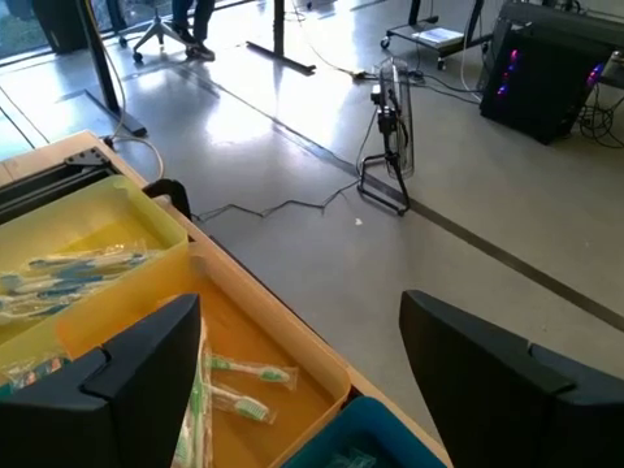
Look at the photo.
Query: Is the small blue bin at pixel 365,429 less than 68 cm away from the gripper tips or not?
Result: yes
Query: Is it a move to the right to line the TCP up with the toothbrush at pixel 247,407?
Result: no
Query: i need the depth for the toothbrush at pixel 247,407
(Unit: cm)
Result: 41.1
